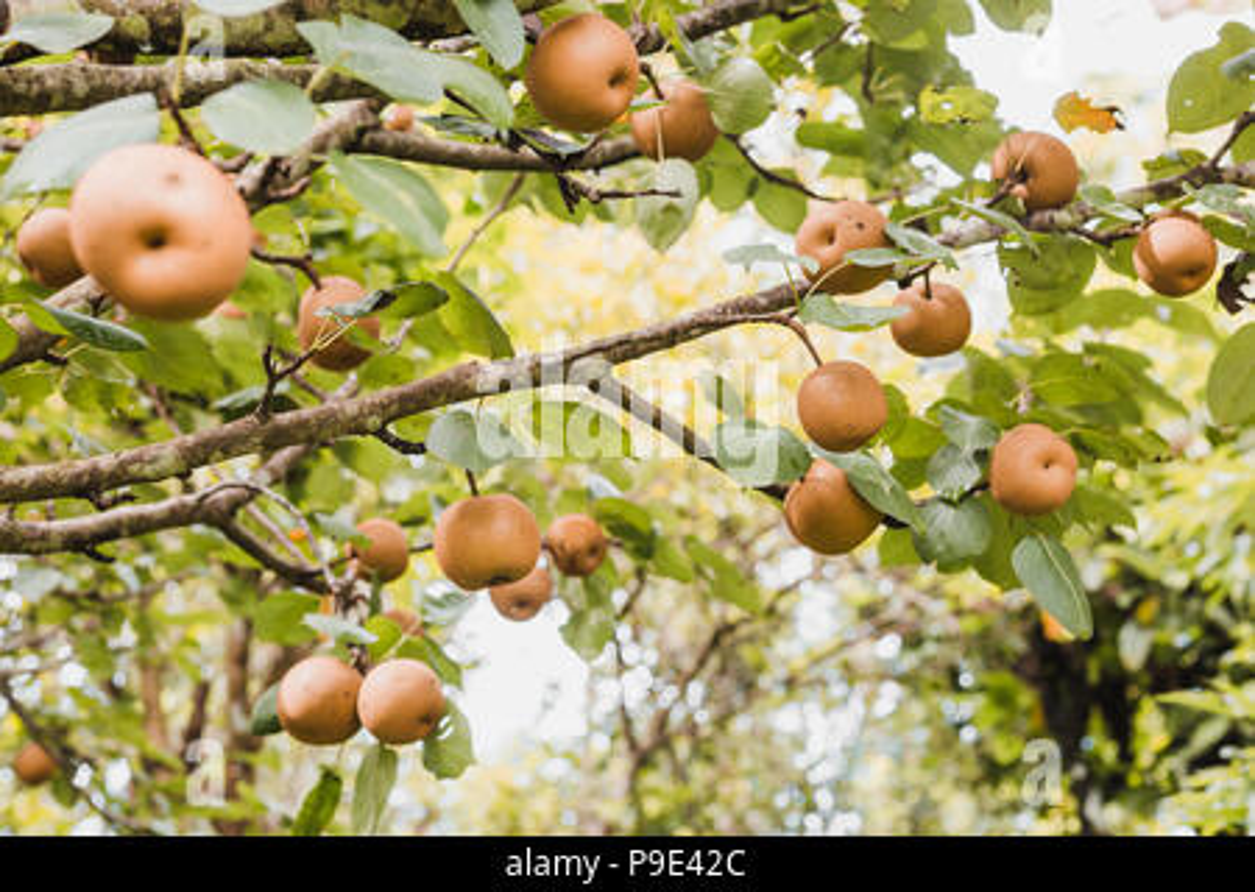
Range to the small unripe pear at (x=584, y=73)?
I'd say 108 cm.
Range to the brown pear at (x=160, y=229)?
I'd say 83 cm.
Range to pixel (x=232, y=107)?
I'd say 88 cm.
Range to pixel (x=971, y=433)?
I'd say 134 cm.
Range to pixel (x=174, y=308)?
I'd say 85 cm.
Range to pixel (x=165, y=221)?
I'd say 83 cm.
